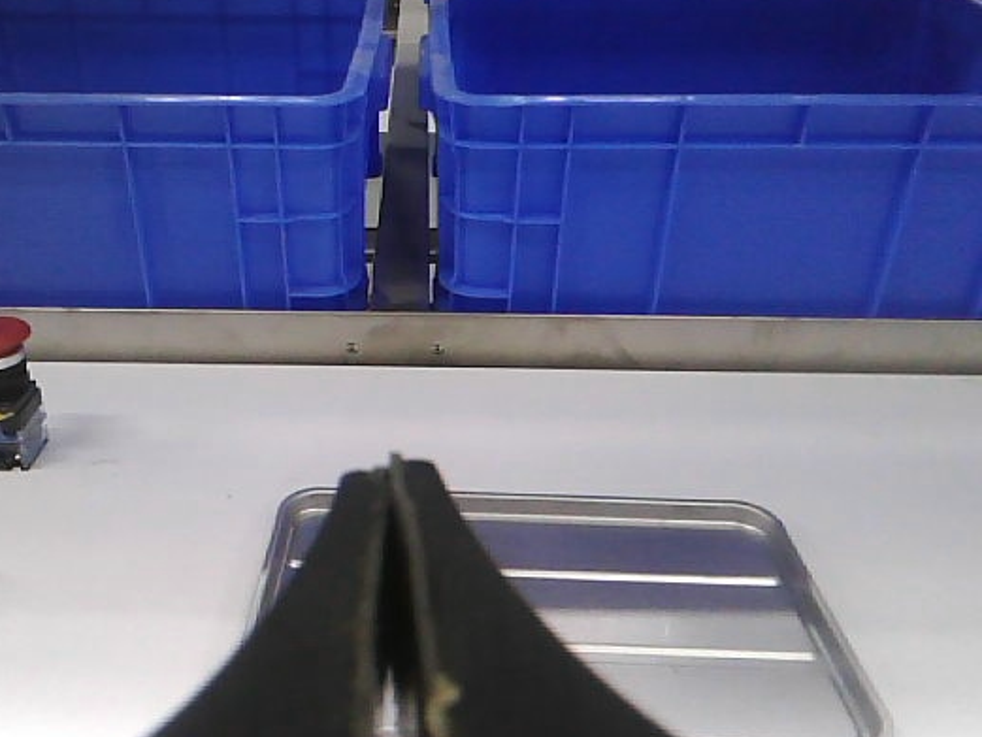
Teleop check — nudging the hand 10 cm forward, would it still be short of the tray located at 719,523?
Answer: Yes.
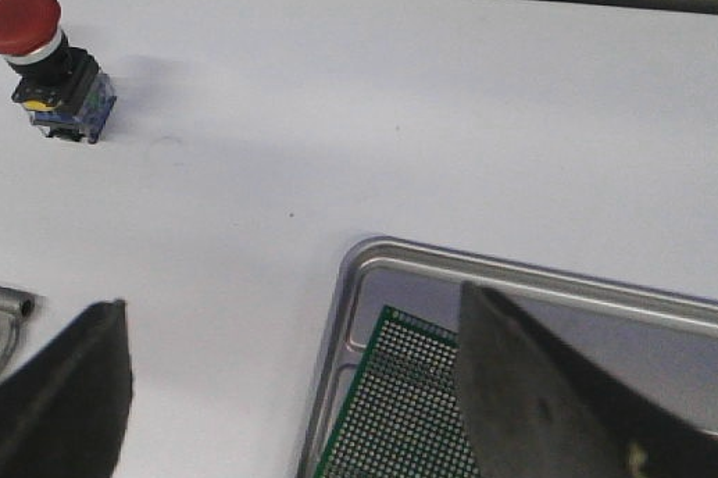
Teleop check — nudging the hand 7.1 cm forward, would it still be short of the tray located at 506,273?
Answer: Yes.
